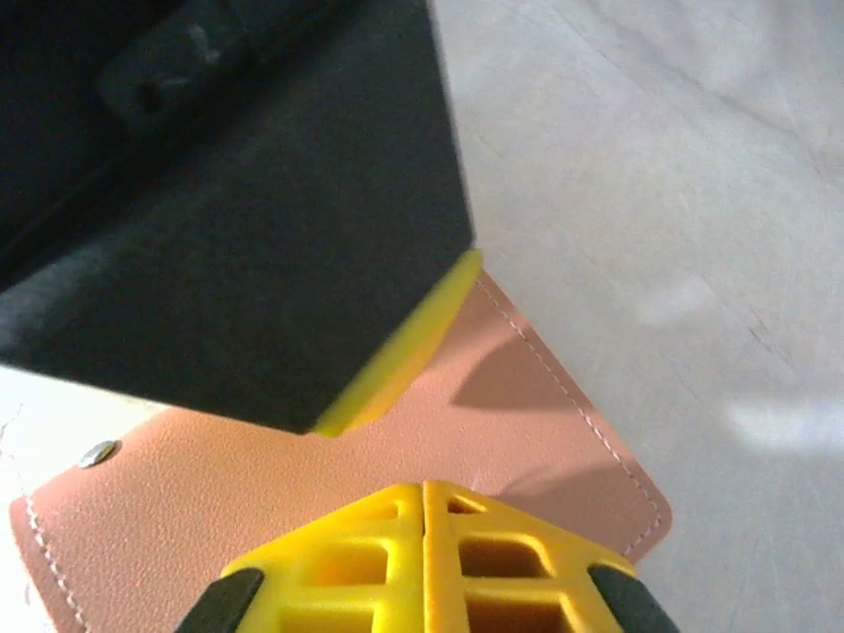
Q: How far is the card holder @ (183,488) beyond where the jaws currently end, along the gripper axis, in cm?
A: 1.2 cm.
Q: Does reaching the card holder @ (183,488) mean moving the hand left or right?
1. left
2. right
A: 1
